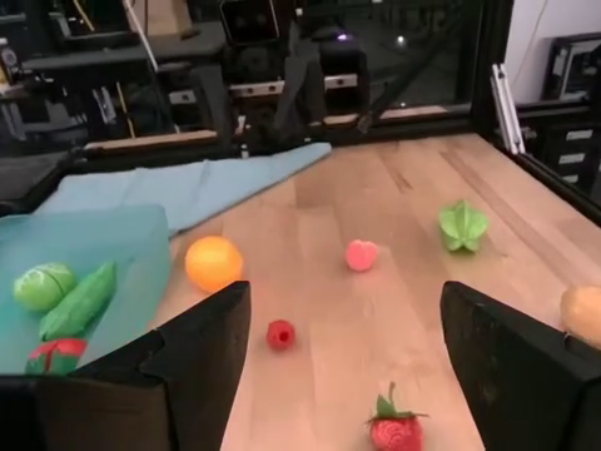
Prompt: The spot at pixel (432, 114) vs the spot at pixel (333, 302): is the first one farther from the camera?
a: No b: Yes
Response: b

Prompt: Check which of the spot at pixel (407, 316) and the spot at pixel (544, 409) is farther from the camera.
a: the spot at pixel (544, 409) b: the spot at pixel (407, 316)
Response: b

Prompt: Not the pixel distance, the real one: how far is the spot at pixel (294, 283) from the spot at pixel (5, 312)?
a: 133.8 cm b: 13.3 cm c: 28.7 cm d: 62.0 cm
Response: c

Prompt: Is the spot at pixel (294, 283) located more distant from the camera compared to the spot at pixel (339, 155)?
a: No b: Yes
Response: a

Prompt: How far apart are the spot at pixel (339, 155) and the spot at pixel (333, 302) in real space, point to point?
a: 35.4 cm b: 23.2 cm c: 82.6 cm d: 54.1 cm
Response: a

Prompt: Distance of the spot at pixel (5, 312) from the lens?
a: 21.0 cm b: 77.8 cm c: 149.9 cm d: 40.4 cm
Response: d

